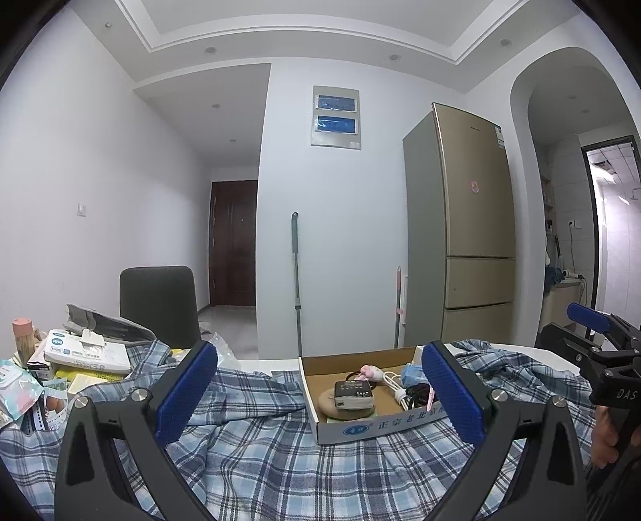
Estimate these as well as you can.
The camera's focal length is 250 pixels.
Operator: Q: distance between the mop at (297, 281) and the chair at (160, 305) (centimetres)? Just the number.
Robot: 78.6
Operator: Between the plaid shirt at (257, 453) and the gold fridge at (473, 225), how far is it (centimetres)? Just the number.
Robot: 123.7
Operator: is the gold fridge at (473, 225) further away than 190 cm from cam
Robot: no
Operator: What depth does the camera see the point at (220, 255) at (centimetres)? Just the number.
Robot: 393.0
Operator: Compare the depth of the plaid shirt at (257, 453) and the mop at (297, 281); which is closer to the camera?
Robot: plaid shirt
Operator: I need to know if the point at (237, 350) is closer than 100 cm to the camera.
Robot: no
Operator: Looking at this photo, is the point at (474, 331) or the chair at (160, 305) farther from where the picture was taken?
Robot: point at (474, 331)
